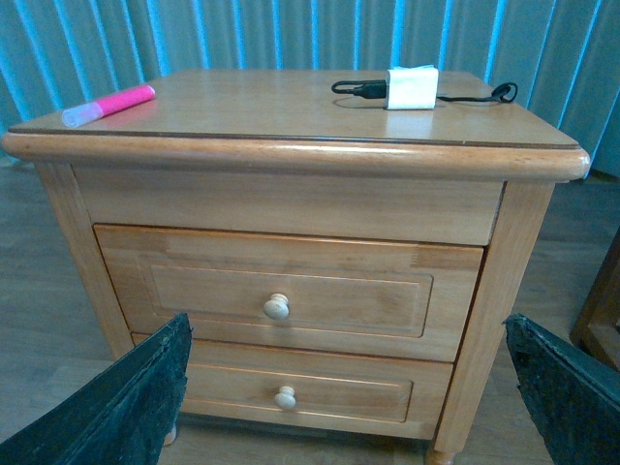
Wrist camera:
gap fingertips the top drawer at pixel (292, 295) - 11.6 inches
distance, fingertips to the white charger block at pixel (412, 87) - 13.2 inches
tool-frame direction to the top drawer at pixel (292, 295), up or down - down
